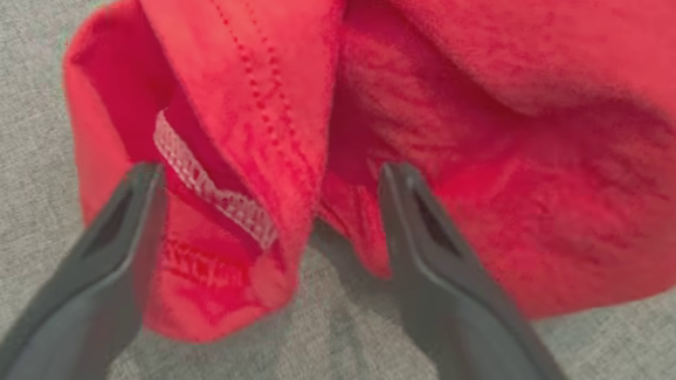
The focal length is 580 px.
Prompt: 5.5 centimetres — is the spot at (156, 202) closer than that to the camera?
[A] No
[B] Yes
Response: A

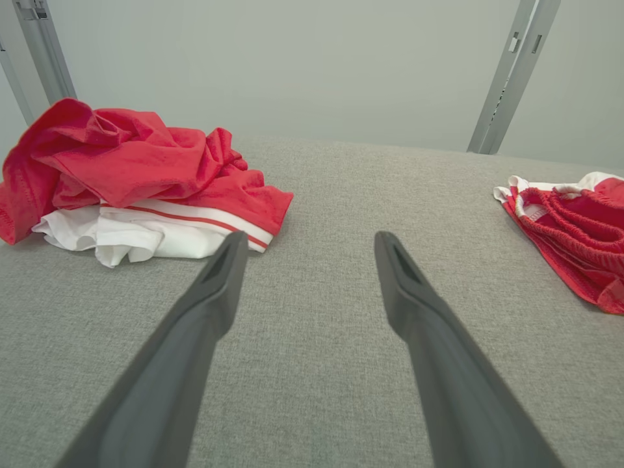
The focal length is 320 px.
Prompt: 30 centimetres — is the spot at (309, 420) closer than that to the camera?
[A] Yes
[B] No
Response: A

